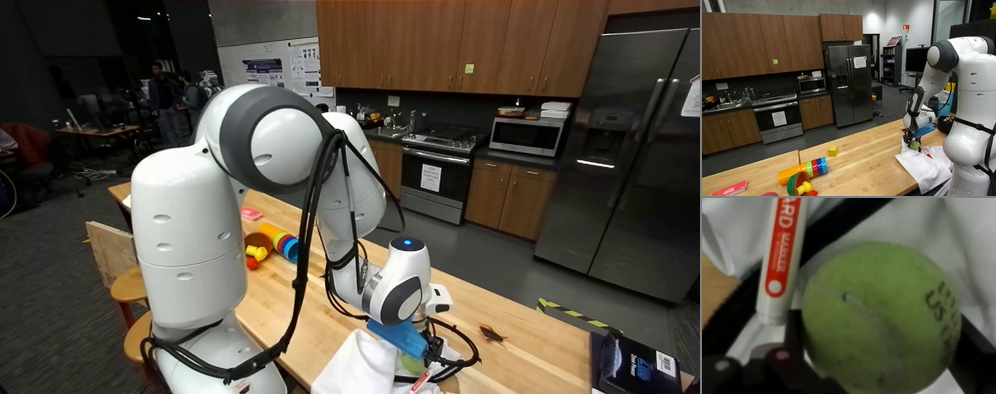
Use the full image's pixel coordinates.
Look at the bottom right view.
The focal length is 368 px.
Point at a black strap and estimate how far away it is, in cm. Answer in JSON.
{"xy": [870, 199], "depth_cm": 15.4}
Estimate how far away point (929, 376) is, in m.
0.132
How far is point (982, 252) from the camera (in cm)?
14.3
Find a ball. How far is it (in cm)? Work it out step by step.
Location: (881, 310)
Edges: (804, 331), (959, 311)
Size in pixels = sqrt((959 - 804)**2 + (331 - 311)**2) = 156 px
True size ~ 5.7 cm
Distance from the camera = focal length * true size / size in pixels = 368 * 5.7 / 156 = 13.4 cm
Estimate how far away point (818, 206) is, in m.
0.155
